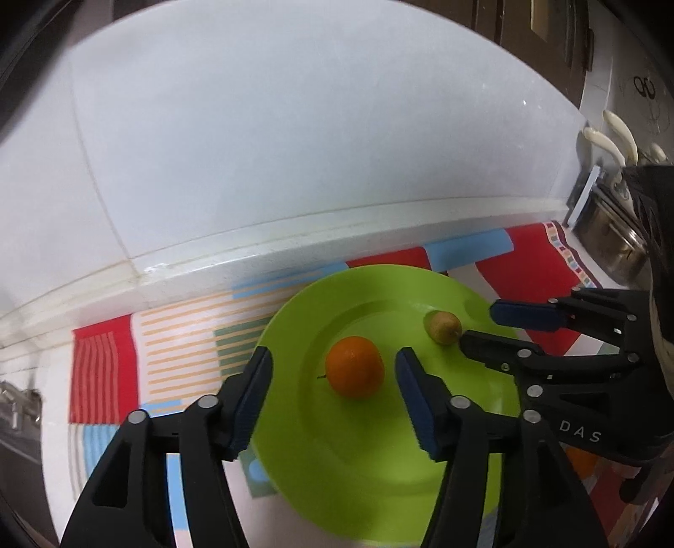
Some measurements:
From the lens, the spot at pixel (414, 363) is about 9.6 cm away.
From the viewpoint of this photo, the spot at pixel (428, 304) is 21.1 cm away.
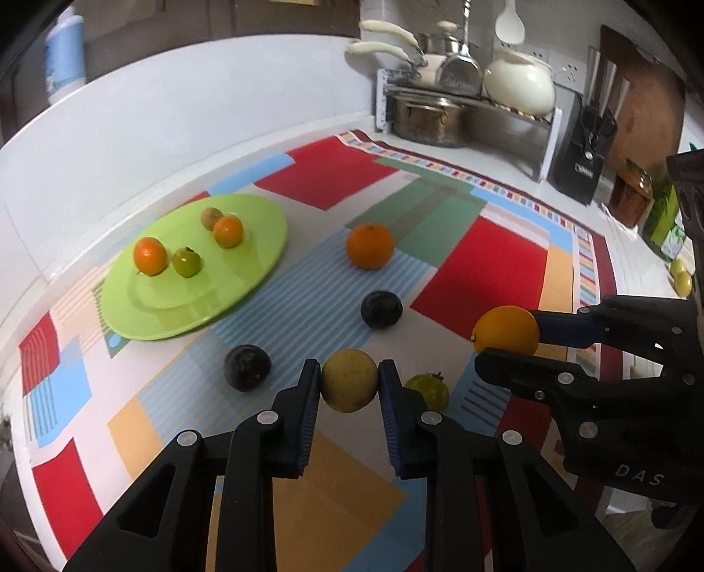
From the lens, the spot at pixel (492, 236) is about 27.1 cm away.
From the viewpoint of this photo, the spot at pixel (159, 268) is 22.3 cm away.
